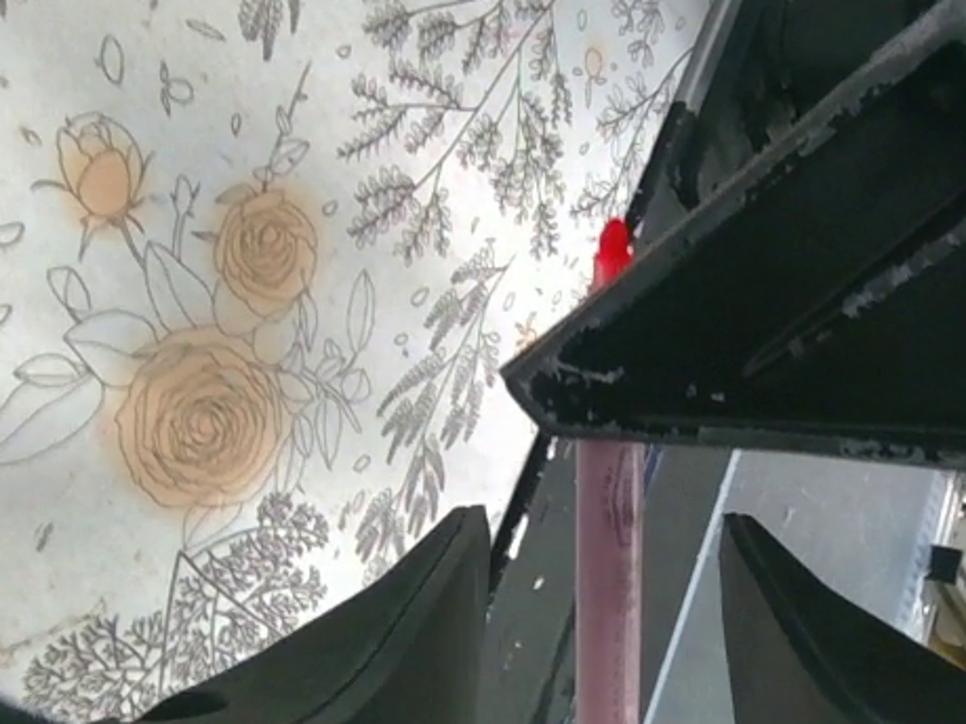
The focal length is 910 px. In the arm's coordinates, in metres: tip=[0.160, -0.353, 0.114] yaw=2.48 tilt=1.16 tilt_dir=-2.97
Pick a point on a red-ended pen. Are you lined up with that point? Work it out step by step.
Red-ended pen: at (607, 558)
Going straight down, the gripper lands at: (607, 523)
Offset right in the picture ≈ -0.001 m
Offset up in the picture ≈ -0.006 m
Picture right, in the arm's axes = (cos(yaw), sin(yaw)) = (cos(2.48), sin(2.48)) = (-0.789, 0.614)
Picture up, in the arm's axes = (-sin(yaw), cos(yaw)) = (-0.614, -0.789)
Move = offset right × picture right + offset up × picture up = -0.001 × (-0.789, 0.614) + (-0.006) × (-0.614, -0.789) = (0.004, 0.004) m
Target = tip + move = (0.160, -0.353) + (0.004, 0.004) = (0.164, -0.349) m
Length of the move = √(0.004² + 0.004²) = 0.006 m
Lined up (within 0.02 m)? 0.006 < 0.02, so yes
